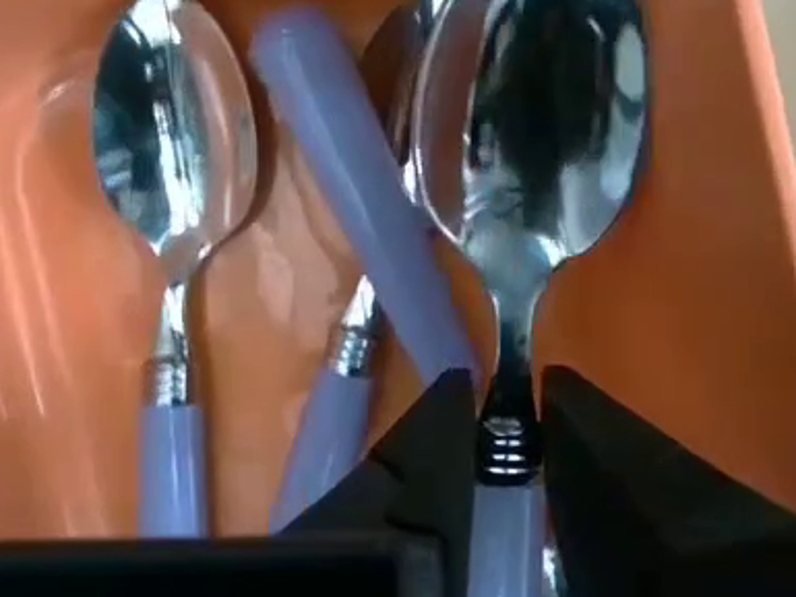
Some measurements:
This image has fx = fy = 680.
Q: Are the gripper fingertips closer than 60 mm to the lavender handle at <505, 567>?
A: yes
